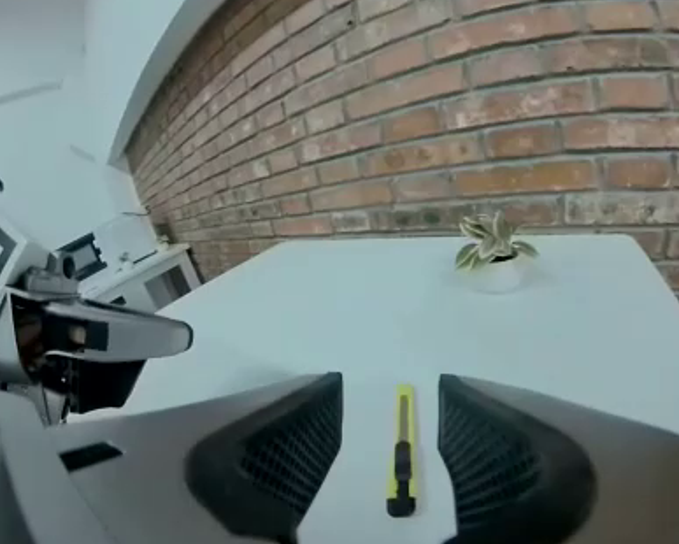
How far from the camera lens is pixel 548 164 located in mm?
294

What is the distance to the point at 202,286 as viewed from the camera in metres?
0.585

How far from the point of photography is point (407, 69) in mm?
359

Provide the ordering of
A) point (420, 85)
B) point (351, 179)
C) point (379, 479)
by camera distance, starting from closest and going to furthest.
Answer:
point (379, 479), point (420, 85), point (351, 179)

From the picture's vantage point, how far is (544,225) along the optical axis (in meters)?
0.336

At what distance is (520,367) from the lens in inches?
6.67

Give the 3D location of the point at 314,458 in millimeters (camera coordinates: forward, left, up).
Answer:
(102, 13, -78)

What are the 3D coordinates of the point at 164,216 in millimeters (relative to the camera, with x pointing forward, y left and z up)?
(1418, 1014, 294)

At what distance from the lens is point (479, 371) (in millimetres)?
184

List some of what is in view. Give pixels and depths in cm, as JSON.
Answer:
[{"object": "yellow-and-black utility knife", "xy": [400, 446], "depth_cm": 14.7}]

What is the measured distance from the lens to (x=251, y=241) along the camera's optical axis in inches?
35.08

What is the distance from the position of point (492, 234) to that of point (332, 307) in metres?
0.216

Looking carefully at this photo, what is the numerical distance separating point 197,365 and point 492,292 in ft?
1.183

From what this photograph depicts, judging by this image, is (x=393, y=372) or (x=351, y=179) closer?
(x=393, y=372)

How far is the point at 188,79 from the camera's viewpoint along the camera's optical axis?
2.477 feet

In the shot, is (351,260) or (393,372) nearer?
(393,372)

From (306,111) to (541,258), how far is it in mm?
539

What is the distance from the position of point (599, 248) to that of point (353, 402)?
0.369 metres
